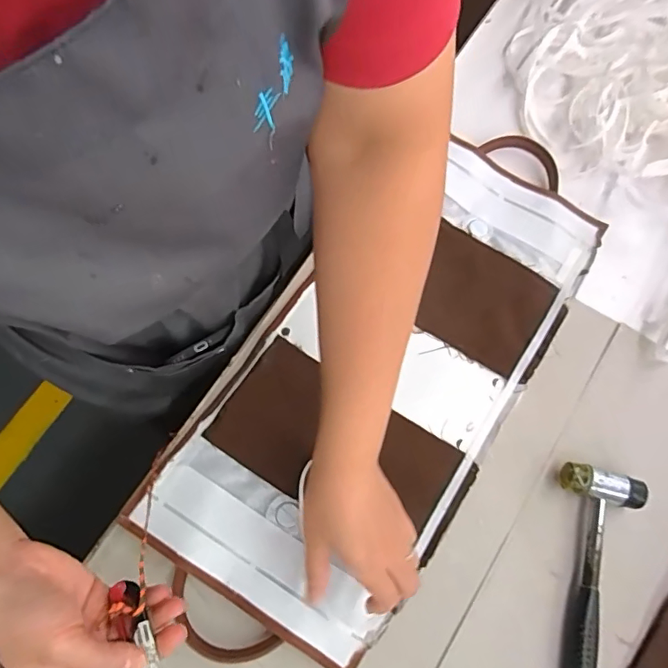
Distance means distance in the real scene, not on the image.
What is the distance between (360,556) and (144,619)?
14.6cm

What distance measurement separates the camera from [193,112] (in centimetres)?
18.6

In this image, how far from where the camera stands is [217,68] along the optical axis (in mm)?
182

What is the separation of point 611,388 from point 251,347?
36.1cm

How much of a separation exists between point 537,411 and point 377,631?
0.254m

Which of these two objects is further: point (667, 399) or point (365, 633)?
point (667, 399)

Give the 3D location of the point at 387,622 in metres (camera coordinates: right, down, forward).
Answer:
(0.045, 0.239, 0.381)

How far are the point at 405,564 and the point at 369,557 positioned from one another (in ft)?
0.119

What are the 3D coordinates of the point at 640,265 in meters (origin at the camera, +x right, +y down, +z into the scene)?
(0.339, -0.071, 0.566)

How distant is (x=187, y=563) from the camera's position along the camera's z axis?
387 millimetres

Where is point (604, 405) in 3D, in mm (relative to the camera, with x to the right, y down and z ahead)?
(267, 74, 487)

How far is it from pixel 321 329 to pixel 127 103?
0.191m

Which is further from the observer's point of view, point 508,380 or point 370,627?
point 508,380

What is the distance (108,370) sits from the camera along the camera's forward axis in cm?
47.8

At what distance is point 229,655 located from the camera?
0.356 m

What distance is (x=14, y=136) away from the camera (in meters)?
0.148

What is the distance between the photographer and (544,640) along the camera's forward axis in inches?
15.33

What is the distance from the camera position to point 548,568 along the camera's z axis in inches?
16.30

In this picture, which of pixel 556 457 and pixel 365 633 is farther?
pixel 556 457

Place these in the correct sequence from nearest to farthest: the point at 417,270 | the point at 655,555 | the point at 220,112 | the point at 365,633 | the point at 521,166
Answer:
the point at 220,112
the point at 417,270
the point at 365,633
the point at 655,555
the point at 521,166

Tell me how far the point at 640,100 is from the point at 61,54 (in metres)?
0.667

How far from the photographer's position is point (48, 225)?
196 mm

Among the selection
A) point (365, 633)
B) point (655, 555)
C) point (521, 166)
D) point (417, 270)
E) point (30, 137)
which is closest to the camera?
point (30, 137)
